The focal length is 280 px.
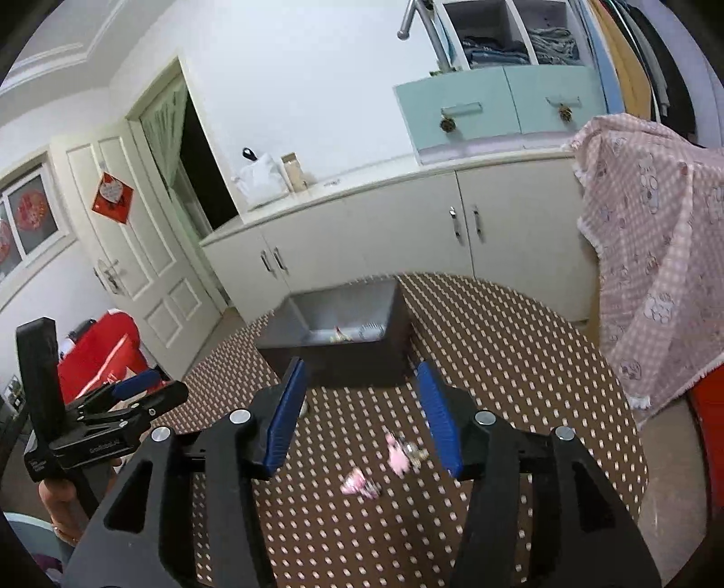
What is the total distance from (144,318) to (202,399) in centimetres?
166.6

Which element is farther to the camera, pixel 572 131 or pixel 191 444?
pixel 572 131

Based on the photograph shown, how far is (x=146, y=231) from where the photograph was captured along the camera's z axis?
61.82 inches

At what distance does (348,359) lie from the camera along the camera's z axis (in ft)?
0.805

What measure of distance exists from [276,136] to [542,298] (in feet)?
4.668

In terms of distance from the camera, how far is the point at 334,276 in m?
1.077

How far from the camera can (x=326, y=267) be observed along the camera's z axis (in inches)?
41.85

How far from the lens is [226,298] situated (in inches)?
93.00

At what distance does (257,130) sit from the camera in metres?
1.228

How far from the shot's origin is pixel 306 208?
940 mm

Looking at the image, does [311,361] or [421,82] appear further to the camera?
[421,82]

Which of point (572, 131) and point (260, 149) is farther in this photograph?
point (260, 149)

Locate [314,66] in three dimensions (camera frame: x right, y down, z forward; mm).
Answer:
(-213, -1067, 973)

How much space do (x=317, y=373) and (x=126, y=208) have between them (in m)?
2.062

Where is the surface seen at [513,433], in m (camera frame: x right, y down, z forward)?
(0.043, 0.039, 0.064)

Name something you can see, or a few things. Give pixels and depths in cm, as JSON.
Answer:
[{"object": "box", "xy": [335, 357], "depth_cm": 24.7}]

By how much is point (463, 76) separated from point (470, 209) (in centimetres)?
44.3

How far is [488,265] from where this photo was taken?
879 mm
